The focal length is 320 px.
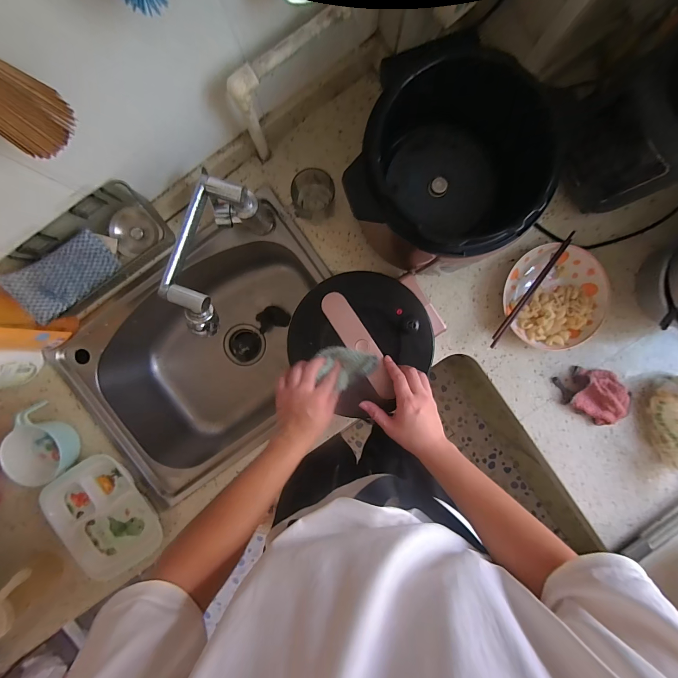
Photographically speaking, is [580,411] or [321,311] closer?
[321,311]

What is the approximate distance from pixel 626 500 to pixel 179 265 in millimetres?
946

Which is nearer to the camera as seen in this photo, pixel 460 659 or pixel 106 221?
pixel 460 659

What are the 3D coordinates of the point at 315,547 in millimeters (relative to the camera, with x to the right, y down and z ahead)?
(-25, 226, 347)

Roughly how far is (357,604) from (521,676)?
12.0cm

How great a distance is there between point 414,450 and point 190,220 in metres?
0.481

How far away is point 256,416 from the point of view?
2.705 ft

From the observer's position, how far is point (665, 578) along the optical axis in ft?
2.007

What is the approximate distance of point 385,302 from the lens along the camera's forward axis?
572mm

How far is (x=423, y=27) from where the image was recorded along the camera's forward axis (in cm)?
48.2

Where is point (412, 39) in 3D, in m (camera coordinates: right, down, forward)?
(0.116, -0.469, 0.500)

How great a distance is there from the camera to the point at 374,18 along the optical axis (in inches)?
20.55

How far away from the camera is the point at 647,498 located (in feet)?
2.127

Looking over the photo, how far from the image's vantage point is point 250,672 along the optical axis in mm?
232

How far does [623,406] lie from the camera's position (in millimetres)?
603

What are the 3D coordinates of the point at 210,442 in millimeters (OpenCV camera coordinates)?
(-288, 231, 714)

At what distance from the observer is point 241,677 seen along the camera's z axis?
229mm

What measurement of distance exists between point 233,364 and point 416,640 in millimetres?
694

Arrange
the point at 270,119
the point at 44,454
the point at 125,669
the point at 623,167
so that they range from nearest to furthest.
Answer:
the point at 125,669
the point at 623,167
the point at 270,119
the point at 44,454

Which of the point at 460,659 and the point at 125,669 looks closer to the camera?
the point at 460,659

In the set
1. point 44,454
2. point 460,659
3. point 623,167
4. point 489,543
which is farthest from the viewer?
point 44,454

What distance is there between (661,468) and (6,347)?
1.258m

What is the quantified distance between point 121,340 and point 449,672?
73.2 centimetres
